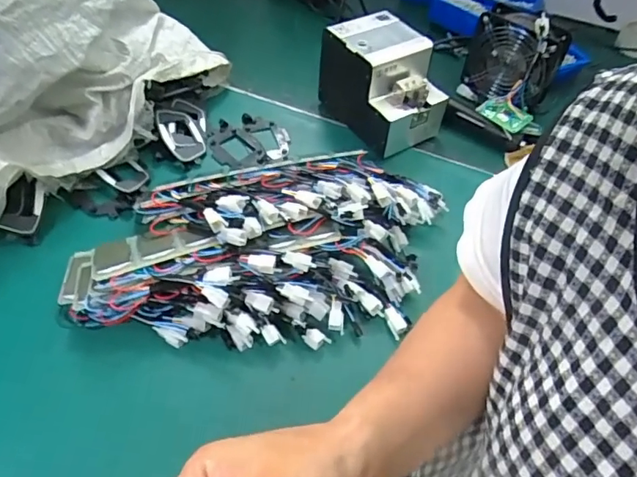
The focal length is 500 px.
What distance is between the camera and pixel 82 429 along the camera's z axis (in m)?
0.554

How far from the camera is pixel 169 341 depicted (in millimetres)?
584

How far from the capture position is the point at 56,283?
2.070 ft

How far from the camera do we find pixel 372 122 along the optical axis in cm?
79.3

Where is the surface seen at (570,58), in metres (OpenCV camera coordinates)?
(0.485, -0.347, 0.937)

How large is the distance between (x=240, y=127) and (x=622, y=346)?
27.37 inches

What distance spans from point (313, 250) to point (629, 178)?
0.414 m

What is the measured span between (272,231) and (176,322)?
0.153 m

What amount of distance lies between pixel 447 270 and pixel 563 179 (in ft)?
1.345

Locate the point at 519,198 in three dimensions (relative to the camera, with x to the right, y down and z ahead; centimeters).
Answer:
(11.7, -2.4, 29.0)

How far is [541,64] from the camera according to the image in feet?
2.680

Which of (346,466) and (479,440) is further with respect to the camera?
(479,440)

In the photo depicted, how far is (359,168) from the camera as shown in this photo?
680 millimetres

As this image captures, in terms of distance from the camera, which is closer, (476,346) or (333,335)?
(476,346)

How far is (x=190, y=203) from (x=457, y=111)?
48.0 cm

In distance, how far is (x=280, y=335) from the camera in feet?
1.916

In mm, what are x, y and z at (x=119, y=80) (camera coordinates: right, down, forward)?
(-280, -224, 705)

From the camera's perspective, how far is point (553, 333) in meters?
0.262

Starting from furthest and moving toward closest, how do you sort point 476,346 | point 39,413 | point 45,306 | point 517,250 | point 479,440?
point 45,306, point 39,413, point 479,440, point 476,346, point 517,250

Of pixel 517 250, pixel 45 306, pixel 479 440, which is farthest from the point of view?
pixel 45 306

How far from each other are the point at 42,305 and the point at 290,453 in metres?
0.485

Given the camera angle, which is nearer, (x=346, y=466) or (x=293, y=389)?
(x=346, y=466)

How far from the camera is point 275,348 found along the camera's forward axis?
0.587m
